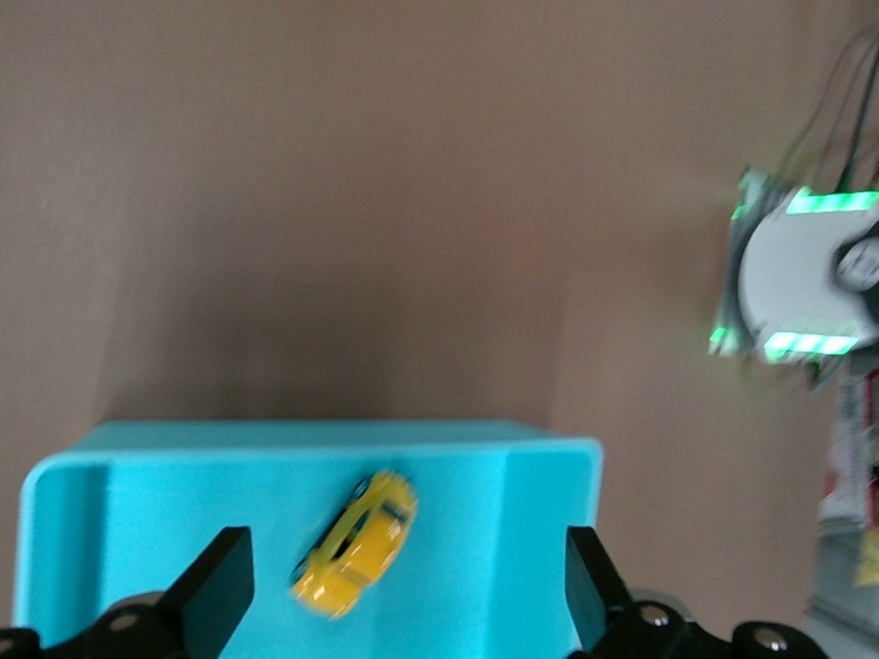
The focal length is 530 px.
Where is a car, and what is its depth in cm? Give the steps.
Position in the image: (357, 542)
Edge pixels: (311, 608), (407, 481)
Apparent span = sqrt((407 - 311)^2 + (608 - 481)^2) = 159 px
True span ≈ 10.3 cm
Depth = focal length * true span / apparent span = 530 * 10.3 / 159 = 34.3 cm
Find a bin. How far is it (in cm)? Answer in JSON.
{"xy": [139, 510], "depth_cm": 32.9}
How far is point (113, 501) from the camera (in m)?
0.323
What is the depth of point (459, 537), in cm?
43.8
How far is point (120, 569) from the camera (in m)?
0.327
